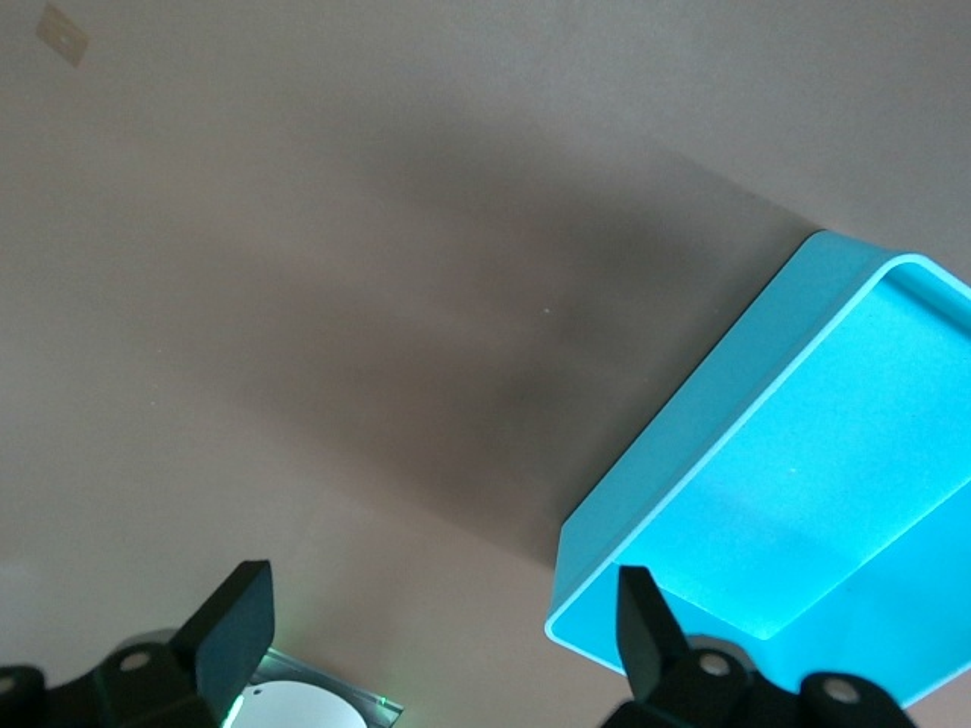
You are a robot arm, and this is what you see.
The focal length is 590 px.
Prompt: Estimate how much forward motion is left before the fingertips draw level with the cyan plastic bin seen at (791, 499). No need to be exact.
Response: 28 cm

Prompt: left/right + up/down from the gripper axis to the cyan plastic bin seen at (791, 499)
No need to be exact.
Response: right by 25 cm, then down by 8 cm

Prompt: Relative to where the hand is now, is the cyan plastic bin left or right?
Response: right

